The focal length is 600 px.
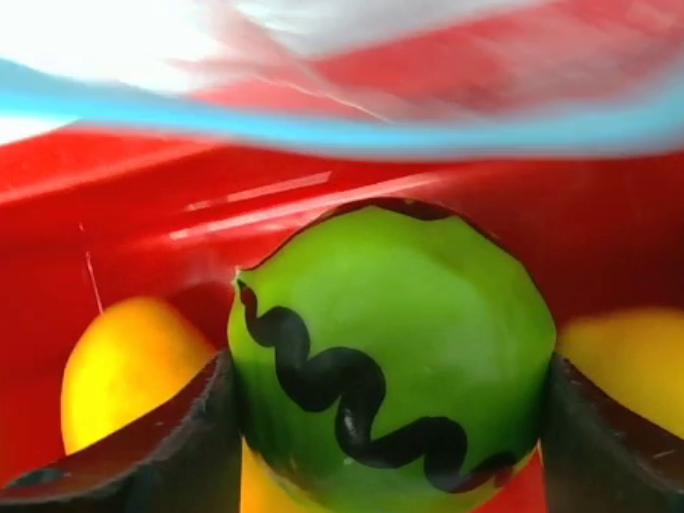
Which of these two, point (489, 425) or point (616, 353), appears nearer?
point (489, 425)

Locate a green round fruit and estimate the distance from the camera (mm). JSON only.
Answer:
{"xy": [392, 364], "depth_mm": 108}

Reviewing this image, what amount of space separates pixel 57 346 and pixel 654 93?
20.4 centimetres

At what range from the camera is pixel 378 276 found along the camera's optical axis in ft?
0.367

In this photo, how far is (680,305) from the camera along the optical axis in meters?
0.168

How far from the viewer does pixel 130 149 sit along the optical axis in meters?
0.147

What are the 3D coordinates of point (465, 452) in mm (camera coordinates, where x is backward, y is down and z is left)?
(-112, 38, -24)

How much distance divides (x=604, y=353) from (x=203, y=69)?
0.162 m

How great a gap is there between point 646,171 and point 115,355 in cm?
16.7

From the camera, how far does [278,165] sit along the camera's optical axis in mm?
170

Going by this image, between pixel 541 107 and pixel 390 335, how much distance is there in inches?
3.61

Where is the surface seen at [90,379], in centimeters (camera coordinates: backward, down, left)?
(-18.1, 3.6, 7.4)

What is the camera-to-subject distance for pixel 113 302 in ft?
0.737

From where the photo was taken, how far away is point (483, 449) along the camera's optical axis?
113mm

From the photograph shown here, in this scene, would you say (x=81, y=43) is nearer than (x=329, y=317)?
No

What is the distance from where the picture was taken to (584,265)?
0.589 ft

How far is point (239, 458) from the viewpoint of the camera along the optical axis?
4.80 inches

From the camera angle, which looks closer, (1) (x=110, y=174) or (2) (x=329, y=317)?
(2) (x=329, y=317)
